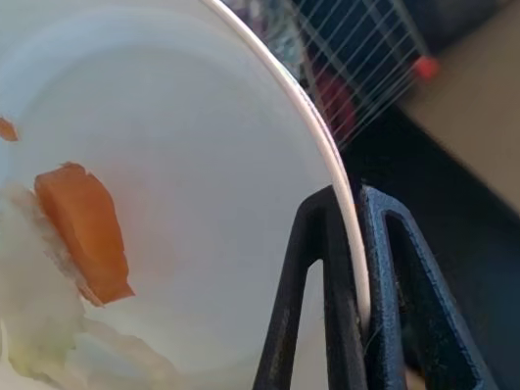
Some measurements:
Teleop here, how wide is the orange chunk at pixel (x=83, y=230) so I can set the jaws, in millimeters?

14 mm

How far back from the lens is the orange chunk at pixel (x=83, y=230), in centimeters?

15.4 cm

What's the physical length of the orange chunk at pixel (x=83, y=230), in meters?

0.037 m

